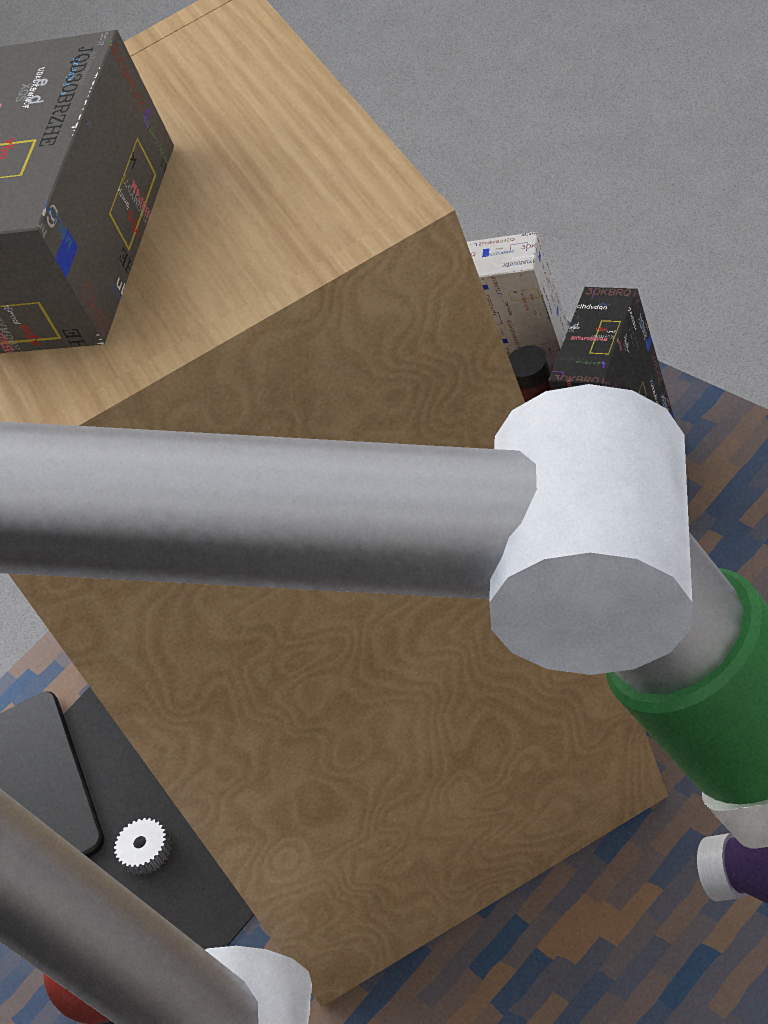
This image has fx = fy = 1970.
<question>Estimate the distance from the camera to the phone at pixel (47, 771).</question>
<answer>about 144 cm</answer>
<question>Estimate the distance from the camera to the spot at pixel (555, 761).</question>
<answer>about 121 cm</answer>
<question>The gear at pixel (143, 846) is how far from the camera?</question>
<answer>about 137 cm</answer>
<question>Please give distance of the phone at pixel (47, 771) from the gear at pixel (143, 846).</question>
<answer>about 12 cm</answer>
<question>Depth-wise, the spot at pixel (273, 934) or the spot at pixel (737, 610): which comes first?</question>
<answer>the spot at pixel (737, 610)</answer>
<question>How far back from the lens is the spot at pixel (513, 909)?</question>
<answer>about 127 cm</answer>
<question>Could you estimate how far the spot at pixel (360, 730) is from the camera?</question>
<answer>about 111 cm</answer>
